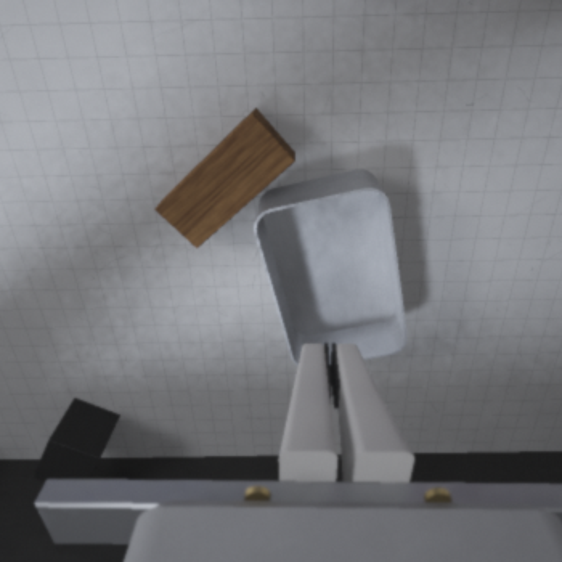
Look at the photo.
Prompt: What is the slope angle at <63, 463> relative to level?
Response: 0 degrees.

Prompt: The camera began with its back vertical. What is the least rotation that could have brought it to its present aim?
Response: 61 degrees.

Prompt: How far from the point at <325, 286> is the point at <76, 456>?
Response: 9.5 in.

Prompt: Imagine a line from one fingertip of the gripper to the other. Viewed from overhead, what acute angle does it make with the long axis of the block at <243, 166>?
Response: 42 degrees.

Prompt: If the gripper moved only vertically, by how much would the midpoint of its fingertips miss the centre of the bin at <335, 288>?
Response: 2.4 in.

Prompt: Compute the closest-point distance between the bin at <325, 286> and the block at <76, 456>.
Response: 7.1 in.

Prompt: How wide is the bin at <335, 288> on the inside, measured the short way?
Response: 3.1 in.

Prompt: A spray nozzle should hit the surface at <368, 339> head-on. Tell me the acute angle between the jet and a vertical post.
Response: 90 degrees.

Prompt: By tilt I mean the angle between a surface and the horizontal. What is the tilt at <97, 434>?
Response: 90 degrees.

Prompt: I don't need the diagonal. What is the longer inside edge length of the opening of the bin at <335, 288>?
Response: 4.8 in.

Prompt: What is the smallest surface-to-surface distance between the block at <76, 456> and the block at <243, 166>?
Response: 7.7 in.

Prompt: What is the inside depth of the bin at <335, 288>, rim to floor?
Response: 1.6 in.

